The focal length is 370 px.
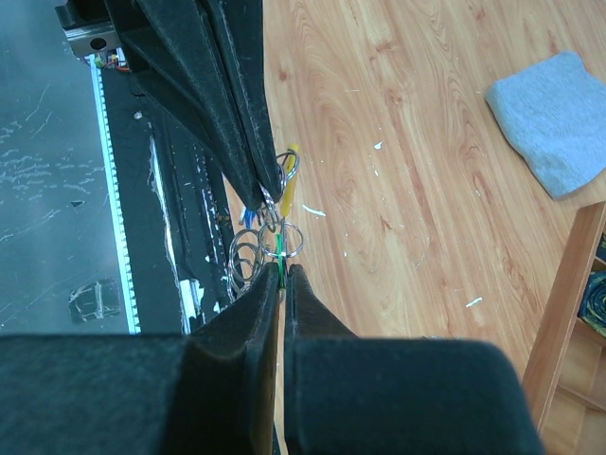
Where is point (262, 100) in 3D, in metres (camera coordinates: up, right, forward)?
(0.042, -0.012, 0.123)

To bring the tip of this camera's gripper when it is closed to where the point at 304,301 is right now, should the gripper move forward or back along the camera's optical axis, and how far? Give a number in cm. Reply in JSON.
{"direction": "back", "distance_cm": 4.8}

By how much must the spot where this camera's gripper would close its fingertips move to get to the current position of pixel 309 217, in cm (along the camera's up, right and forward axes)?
(3.0, 1.9, 35.0)

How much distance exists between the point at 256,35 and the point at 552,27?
713mm

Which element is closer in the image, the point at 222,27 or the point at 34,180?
the point at 222,27

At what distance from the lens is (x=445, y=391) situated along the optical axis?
0.100ft

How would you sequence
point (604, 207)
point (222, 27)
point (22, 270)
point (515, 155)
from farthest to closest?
point (515, 155) > point (604, 207) > point (22, 270) > point (222, 27)

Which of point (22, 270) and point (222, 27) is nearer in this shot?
point (222, 27)

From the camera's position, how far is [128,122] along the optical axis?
0.50 meters

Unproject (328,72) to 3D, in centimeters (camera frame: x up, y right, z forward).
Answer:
(22.9, 4.2, 55.0)

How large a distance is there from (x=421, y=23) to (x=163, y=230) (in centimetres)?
51.1

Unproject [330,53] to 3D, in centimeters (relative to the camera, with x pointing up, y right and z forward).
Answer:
(26.1, 4.7, 55.8)

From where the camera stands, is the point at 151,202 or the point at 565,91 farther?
the point at 565,91

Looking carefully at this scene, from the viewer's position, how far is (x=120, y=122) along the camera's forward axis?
1.638 feet

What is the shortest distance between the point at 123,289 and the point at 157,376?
1.565 ft

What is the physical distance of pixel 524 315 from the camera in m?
0.50

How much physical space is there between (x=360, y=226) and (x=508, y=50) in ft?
1.29

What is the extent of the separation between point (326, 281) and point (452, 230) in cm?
19.3

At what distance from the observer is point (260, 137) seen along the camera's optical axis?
12.7 cm

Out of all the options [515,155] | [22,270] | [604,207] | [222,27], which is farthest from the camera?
[515,155]

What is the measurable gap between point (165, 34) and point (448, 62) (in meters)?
0.58

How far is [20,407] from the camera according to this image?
0.03 metres

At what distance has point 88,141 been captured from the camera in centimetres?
49.1

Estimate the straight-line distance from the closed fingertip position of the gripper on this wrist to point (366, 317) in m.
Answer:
0.36

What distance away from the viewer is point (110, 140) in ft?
1.62

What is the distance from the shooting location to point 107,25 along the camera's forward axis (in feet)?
0.47

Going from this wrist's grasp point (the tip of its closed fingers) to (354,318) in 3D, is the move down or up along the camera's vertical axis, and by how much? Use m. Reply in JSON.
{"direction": "down", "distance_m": 0.101}
